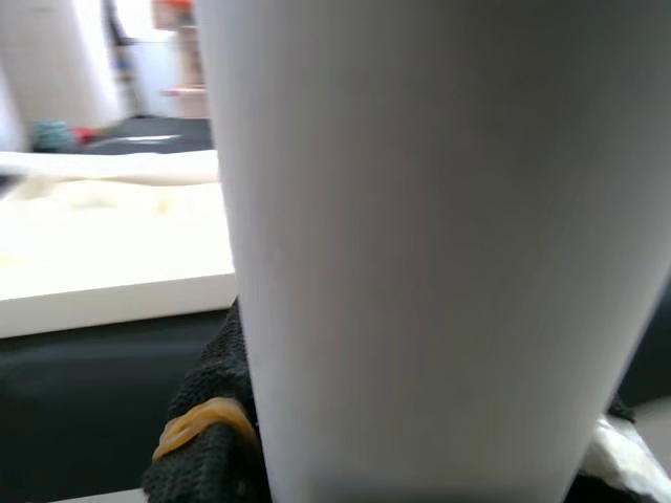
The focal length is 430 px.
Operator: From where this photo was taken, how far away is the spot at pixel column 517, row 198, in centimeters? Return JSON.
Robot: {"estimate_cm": 6.0}
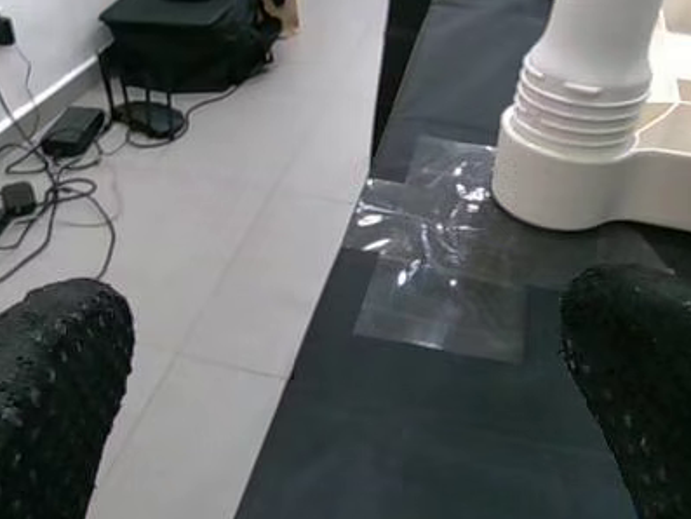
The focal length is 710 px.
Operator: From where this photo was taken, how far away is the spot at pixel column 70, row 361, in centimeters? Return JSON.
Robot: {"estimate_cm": 7.7}
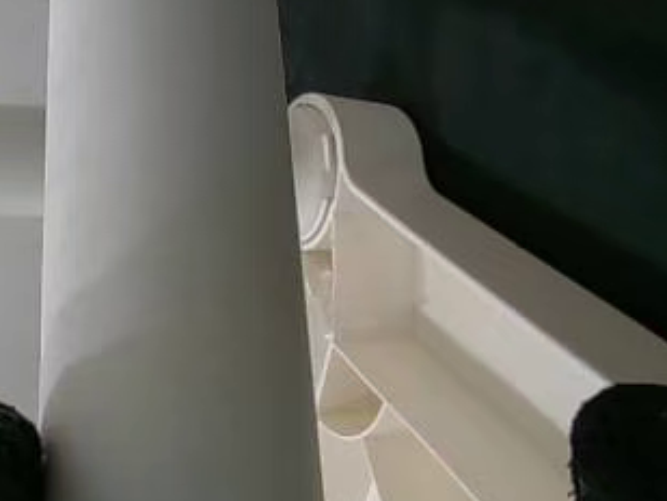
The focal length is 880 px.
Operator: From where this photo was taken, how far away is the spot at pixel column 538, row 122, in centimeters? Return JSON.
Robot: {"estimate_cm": 23.9}
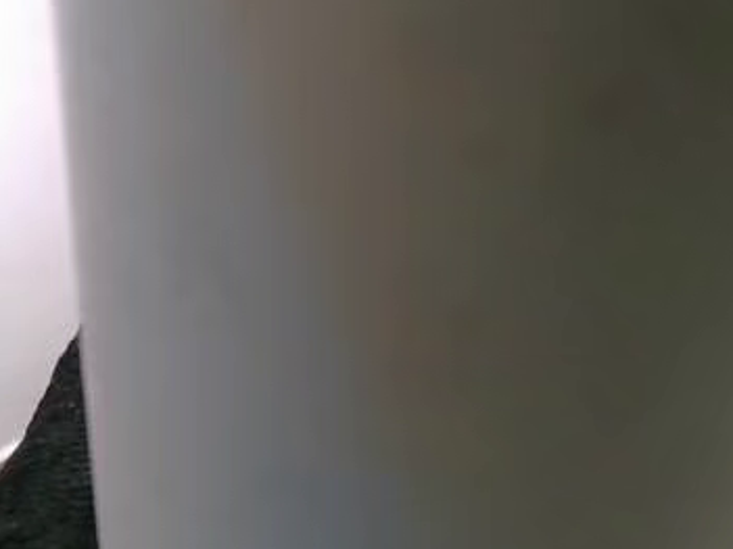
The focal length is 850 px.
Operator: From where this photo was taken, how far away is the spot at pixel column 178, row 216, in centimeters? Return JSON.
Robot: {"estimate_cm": 4.8}
